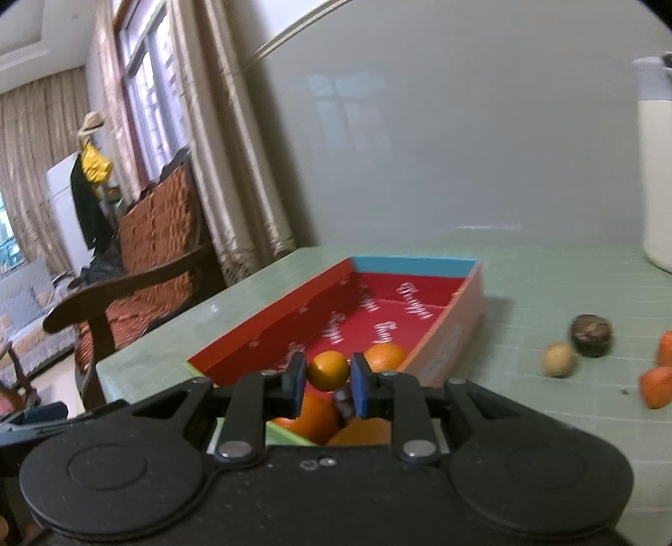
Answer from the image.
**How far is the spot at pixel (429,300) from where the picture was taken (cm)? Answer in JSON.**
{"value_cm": 33.6}

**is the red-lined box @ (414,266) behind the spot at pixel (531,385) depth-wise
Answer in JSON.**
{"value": true}

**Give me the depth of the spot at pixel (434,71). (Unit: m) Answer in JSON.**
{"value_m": 0.423}

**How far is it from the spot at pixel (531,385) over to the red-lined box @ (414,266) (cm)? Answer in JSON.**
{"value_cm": 18.3}

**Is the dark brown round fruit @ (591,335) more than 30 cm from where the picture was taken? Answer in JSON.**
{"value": false}

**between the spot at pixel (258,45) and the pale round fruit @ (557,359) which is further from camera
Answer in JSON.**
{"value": "spot at pixel (258,45)"}

